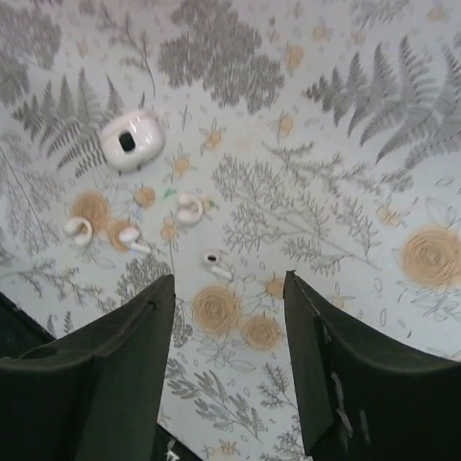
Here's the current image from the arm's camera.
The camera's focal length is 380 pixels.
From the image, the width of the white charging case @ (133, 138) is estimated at 5.4cm.
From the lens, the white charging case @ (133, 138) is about 31.6cm away.
